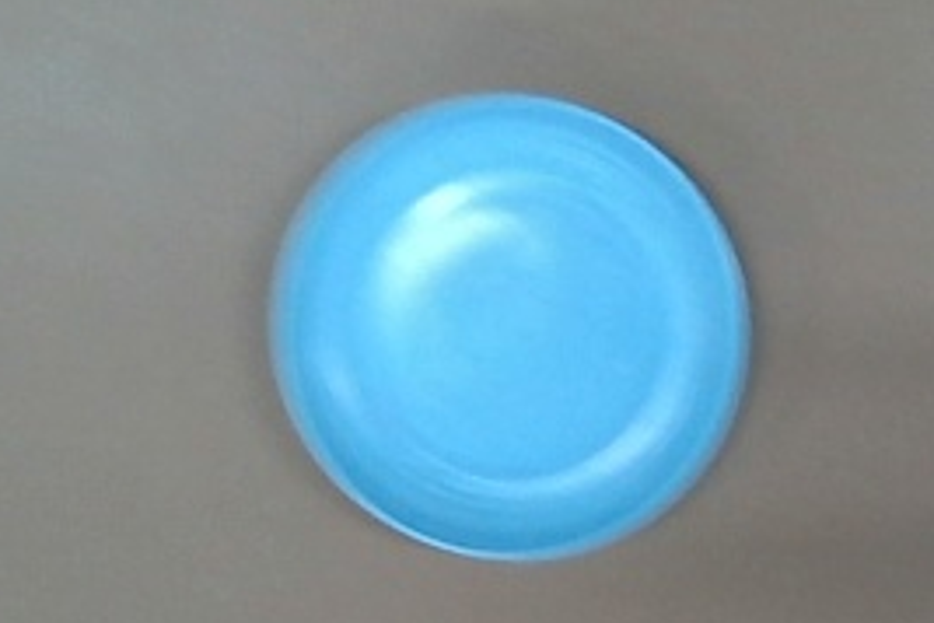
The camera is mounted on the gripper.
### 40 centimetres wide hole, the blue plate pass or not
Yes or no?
yes

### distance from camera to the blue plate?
approx. 60.4 centimetres

